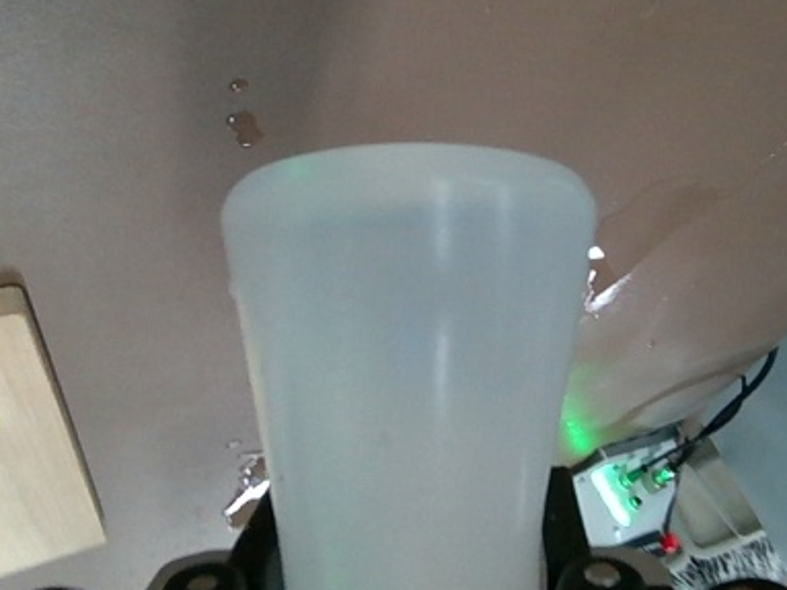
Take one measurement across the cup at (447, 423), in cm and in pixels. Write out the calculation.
Physical span ≈ 5.2 cm
Edges: (259, 423), (557, 423)
Span in pixels = 557 - 259 = 298 px
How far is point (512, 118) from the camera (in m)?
0.410
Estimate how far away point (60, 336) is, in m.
0.402
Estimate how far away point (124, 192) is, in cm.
34.1
